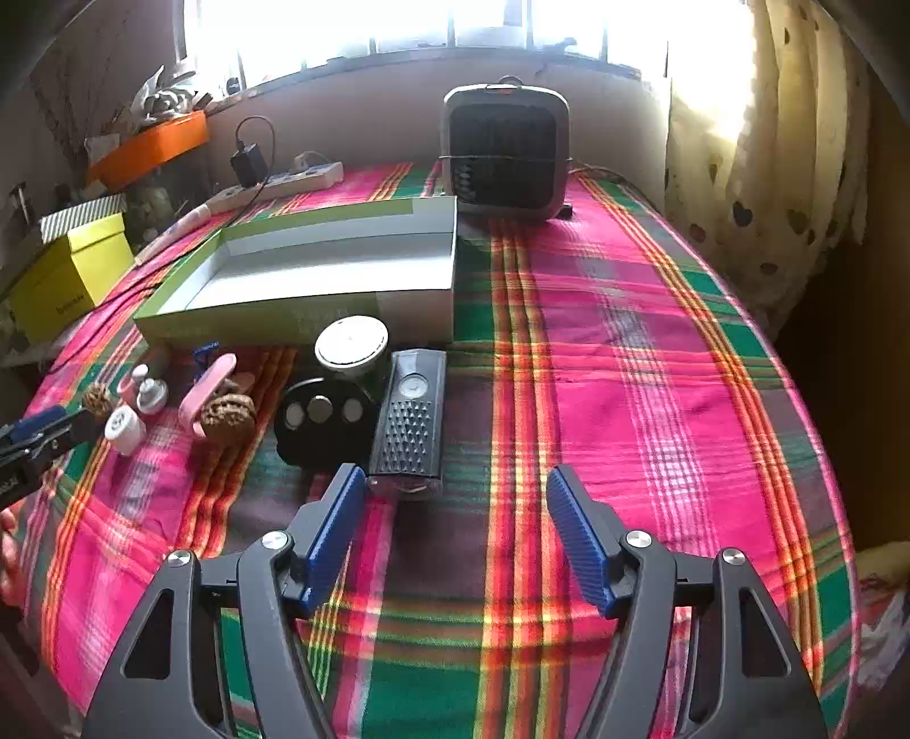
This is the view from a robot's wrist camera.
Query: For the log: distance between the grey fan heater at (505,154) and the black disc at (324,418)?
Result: The distance is about 26.2 cm.
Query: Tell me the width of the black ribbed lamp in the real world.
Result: Maybe 2.5 cm.
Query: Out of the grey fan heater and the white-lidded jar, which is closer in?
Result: The closer one is the white-lidded jar.
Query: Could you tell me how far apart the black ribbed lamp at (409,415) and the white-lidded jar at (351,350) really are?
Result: approx 4.0 cm
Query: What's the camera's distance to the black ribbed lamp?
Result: Depth: 13.5 cm.
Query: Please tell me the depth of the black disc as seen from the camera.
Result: Roughly 13.5 cm.
